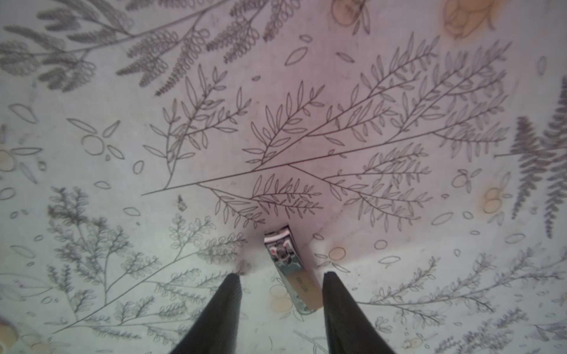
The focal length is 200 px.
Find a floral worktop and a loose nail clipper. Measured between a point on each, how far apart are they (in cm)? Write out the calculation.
Floral worktop: at (307, 137), depth ~ 8.4 cm
Loose nail clipper: at (291, 273), depth ~ 9.9 cm
Offset across the image ~ 6.0 cm
Depth offset = 9.9 - 8.4 = 1.5 cm
Total distance = sqrt(offset across the image**2 + depth offset**2) = sqrt(6.0**2 + 1.5**2) = 6.2 cm
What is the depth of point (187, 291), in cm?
10.6
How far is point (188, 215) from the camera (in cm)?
9.2
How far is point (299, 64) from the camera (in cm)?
7.5
